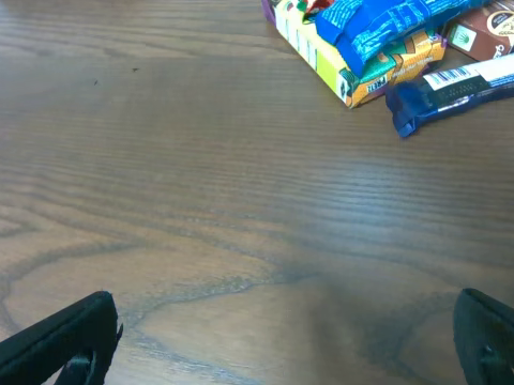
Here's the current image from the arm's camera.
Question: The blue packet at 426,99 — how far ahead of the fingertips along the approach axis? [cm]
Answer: Around 15.4cm

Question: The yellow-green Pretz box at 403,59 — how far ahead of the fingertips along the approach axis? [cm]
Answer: Around 18.2cm

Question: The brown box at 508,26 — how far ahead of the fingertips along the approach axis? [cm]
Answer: Around 18.9cm

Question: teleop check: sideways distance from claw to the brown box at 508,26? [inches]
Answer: 6.1in right

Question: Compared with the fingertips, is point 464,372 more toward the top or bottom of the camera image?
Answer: Bottom

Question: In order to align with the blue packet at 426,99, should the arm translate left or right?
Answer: Right

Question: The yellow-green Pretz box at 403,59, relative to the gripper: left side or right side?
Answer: Right

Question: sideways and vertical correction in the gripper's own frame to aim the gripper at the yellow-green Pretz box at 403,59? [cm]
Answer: 8.4cm right, then 5.5cm up

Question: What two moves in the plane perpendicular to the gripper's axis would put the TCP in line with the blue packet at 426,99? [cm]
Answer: 9.3cm right, then 3.2cm up

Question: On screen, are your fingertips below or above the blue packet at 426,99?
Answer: Below

